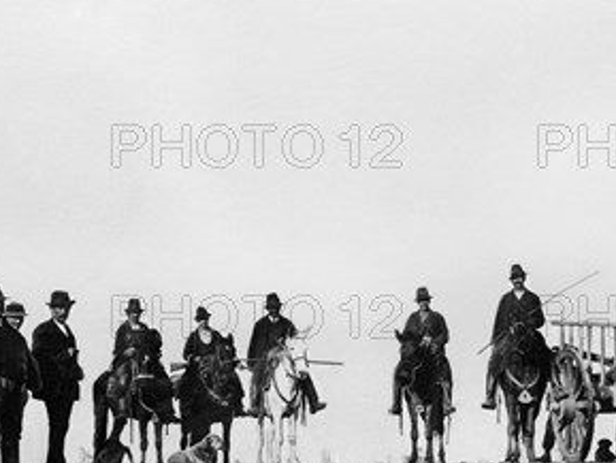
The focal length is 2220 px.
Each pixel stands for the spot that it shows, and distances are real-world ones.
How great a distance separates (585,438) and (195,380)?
4.59 metres

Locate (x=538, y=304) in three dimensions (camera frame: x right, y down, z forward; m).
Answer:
(2.55, 0.80, 24.63)

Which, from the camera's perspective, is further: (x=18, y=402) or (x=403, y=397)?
(x=403, y=397)

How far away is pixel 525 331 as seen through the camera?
24.5 m

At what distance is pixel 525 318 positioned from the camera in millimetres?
24555

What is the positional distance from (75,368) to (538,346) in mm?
5423

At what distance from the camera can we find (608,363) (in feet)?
85.1

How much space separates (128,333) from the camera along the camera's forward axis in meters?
24.3

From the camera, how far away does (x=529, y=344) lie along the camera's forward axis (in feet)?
80.4

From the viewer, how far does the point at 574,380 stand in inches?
1007

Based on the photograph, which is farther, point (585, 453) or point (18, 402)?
point (585, 453)

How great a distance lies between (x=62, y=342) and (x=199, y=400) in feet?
8.33

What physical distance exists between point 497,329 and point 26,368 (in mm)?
6102

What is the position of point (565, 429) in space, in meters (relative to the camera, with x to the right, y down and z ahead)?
(2.98, 2.29, 25.67)

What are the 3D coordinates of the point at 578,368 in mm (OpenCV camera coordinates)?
(3131, 1577, 25694)

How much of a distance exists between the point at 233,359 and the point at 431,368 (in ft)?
7.24

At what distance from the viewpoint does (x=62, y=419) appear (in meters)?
22.1

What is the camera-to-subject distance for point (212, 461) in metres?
23.6

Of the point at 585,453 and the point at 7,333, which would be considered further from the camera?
the point at 585,453

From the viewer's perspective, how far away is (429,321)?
2486cm

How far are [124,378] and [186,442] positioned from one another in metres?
0.98
